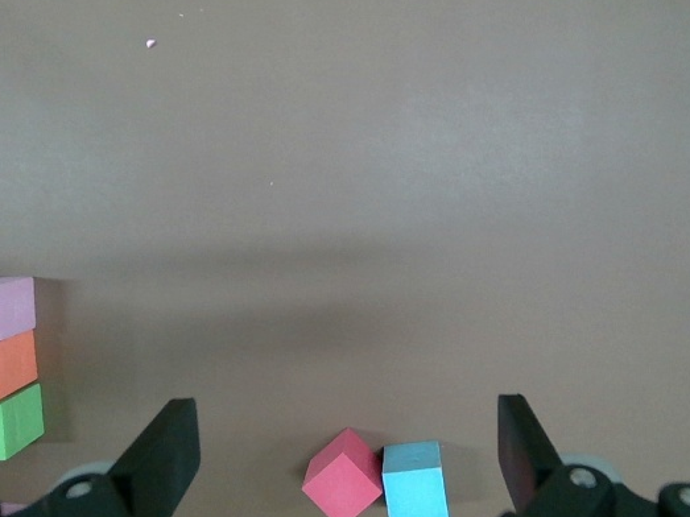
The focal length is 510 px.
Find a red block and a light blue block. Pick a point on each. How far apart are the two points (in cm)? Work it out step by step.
Red block: at (342, 479), depth ≈ 51.8 cm
Light blue block: at (414, 482), depth ≈ 51.9 cm
Offset across the image ≈ 7.4 cm
Depth offset = 51.9 - 51.8 = 0.1 cm
Straight-line distance = √(offset across the image² + depth offset²) = √(7.4² + 0.1²) = 7.4 cm
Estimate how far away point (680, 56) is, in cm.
53.7
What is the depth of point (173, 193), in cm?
56.4
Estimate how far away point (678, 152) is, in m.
0.543
